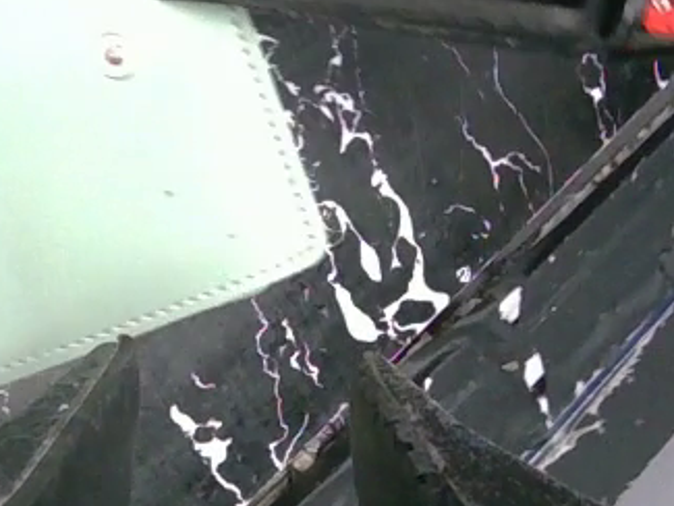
depth reading for pixel (x=316, y=220) (metres) = 0.18
3D distance between pixel (x=50, y=133) and pixel (x=507, y=266) (metres) = 0.20
pixel (x=293, y=69) depth from viewpoint (metres) = 0.27
pixel (x=50, y=133) depth from viewpoint (metres) = 0.17
nearer of pixel (x=392, y=86) and pixel (x=523, y=359) = pixel (x=392, y=86)
lens-to-pixel (x=507, y=266) distance (metres) = 0.34
depth reading for pixel (x=567, y=471) (metres) = 0.37
